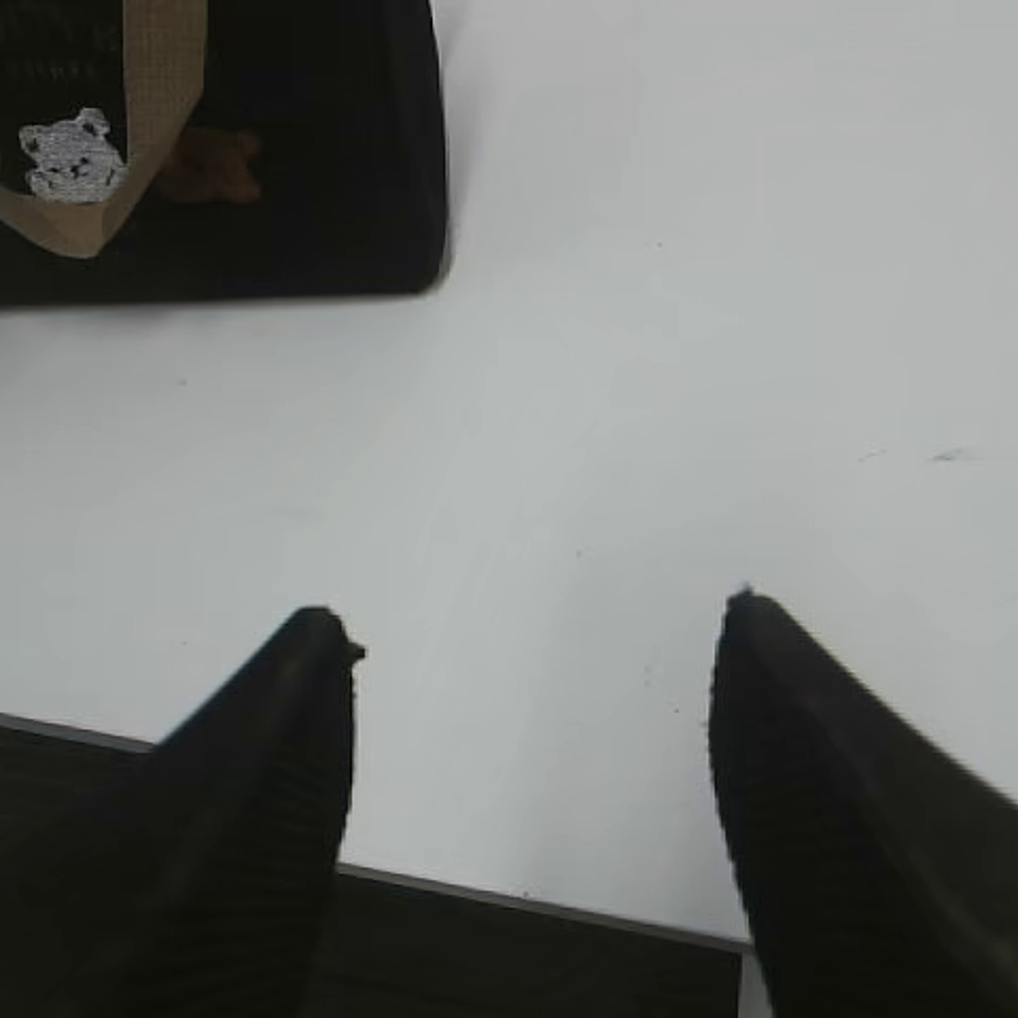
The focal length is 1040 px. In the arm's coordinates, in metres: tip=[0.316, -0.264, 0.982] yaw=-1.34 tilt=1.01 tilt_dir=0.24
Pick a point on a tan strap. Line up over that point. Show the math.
Tan strap: pixel (79, 213)
Going straight down, the gripper lands at: (535, 977)
Offset right in the picture ≈ -0.164 m
Offset up in the picture ≈ 0.251 m
Picture right, in the arm's axes = (cos(yaw), sin(yaw)) = (cos(-1.34), sin(-1.34)) = (0.229, -0.973)
Picture up, in the arm's axes = (-sin(yaw), cos(yaw)) = (0.973, 0.229)
Move = offset right × picture right + offset up × picture up = -0.164 × (0.229, -0.973) + 0.251 × (0.973, 0.229) = (0.207, 0.217) m
Target = tip + move = (0.316, -0.264) + (0.207, 0.217) = (0.523, -0.047) m
Distance to move = √(0.207² + 0.217²) = 0.300 m
Lined up before the move (within 0.02 m)? 0.300 ≥ 0.02, so no
